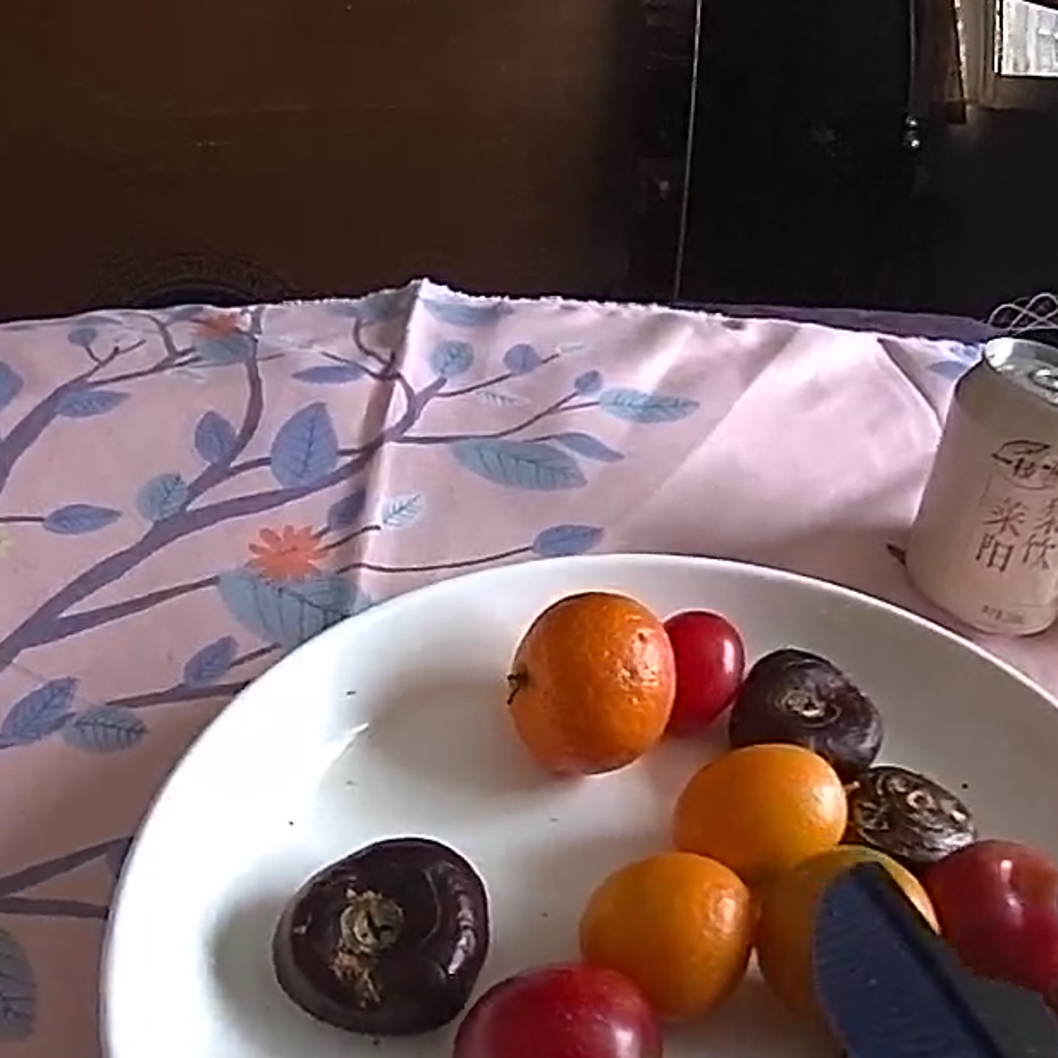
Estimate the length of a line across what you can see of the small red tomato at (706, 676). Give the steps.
Real size ≈ 3.0 cm
Edges: (705, 610), (708, 724)
Size in the image = √((708 - 705)² + (724 - 610)²) = 114 px
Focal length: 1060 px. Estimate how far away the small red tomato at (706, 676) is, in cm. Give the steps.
Depth = focal length · real size / size in the image = 1060 · 3.0 / 114 = 27.9 cm
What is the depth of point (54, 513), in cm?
36.8
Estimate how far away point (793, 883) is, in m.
0.203
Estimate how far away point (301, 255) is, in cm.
103.8
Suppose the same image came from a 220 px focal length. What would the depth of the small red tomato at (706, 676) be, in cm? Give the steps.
Depth = focal length · real size / size in the image = 220 · 3.0 / 114 = 5.8 cm
